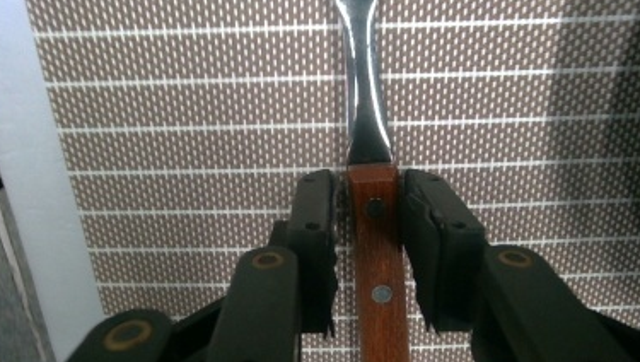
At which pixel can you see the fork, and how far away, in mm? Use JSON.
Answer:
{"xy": [369, 127], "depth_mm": 102}

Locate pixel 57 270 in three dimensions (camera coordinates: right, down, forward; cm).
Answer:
(-8.7, 3.0, 12.6)

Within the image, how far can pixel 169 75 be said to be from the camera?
10.2 cm

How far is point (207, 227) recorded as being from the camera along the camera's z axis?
0.385 feet

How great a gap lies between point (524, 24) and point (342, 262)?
82 millimetres

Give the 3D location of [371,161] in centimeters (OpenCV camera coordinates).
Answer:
(1.4, -0.5, 10.2)

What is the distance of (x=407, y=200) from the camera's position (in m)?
0.08

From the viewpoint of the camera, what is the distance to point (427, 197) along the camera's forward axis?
0.260ft

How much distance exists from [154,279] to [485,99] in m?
0.12

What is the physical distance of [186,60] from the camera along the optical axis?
0.10m

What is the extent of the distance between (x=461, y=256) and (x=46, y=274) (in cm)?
13.2

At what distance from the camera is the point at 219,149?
108mm

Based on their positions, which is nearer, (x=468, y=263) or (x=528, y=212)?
(x=468, y=263)

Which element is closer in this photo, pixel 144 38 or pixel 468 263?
pixel 468 263

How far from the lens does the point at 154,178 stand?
11.2 cm

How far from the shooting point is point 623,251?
112mm

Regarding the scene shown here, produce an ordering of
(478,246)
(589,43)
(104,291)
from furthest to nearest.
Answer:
(104,291), (589,43), (478,246)

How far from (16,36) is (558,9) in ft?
0.47
